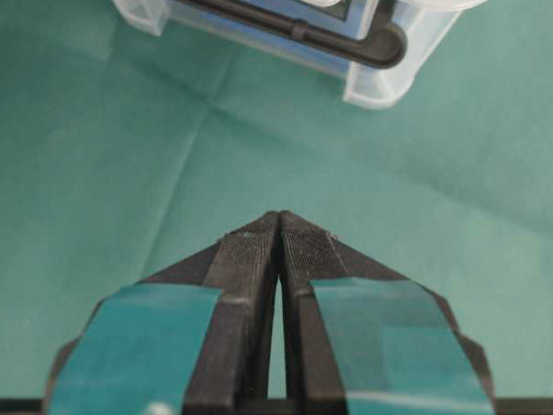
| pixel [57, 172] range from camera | 34.0cm |
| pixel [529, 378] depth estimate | 33.1cm |
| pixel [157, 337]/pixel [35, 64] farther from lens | Pixel [35, 64] |
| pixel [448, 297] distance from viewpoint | 33.6cm |
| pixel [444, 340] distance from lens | 7.4cm |
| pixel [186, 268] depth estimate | 10.1cm |
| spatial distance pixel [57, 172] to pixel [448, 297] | 24.2cm |
